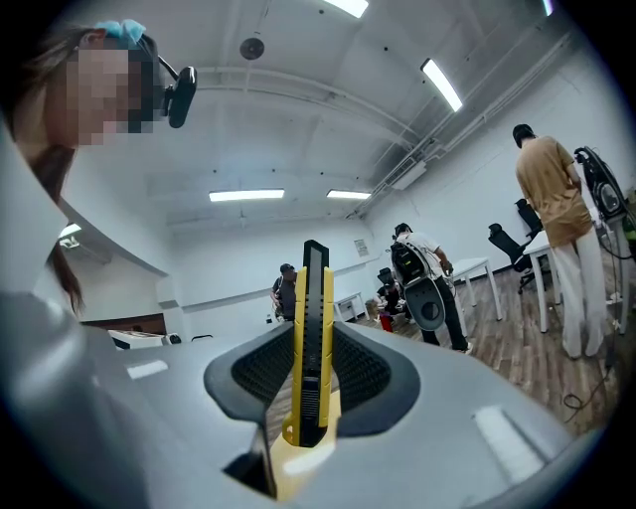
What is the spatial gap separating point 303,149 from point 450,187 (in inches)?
116.40

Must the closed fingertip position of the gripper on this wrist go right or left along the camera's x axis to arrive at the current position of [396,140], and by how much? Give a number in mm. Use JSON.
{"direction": "right", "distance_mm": 1461}

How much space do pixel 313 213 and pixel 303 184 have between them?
847 mm

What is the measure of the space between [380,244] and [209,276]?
4.387 metres

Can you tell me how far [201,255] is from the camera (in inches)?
101.00

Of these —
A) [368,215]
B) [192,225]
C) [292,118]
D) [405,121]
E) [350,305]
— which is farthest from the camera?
[368,215]

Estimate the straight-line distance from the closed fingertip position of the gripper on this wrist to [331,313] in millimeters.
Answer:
19

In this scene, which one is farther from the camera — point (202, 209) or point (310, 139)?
point (202, 209)

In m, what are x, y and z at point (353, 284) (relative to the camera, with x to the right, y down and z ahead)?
(0.926, 0.884, 3.694)

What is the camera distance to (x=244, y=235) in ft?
9.936

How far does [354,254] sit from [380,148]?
101.85 inches

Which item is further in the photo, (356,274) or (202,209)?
(356,274)

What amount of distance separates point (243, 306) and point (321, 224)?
8.650 feet

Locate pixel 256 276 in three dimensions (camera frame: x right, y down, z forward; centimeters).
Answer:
(-120.6, 53.9, 286.8)

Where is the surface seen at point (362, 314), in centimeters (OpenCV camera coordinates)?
(112.5, 160.2, 346.0)

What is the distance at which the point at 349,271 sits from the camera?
376.8 cm

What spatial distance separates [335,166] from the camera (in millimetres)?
2716

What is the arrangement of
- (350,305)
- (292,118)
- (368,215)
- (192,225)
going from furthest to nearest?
(368,215)
(350,305)
(192,225)
(292,118)

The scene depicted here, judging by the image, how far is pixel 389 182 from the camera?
9.830 ft

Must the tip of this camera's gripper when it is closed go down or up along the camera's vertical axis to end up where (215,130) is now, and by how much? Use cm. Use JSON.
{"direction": "up", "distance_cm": 158.2}

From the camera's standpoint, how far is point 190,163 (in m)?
1.606

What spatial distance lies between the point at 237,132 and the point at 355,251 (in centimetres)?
358.5

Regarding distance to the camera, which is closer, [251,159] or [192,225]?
[251,159]

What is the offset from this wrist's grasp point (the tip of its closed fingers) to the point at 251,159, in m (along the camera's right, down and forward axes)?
(-1.001, -1.460, 1.908)

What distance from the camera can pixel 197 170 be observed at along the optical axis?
1.761 meters

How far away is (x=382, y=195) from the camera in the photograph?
3790 mm

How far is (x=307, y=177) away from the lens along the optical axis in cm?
276.5
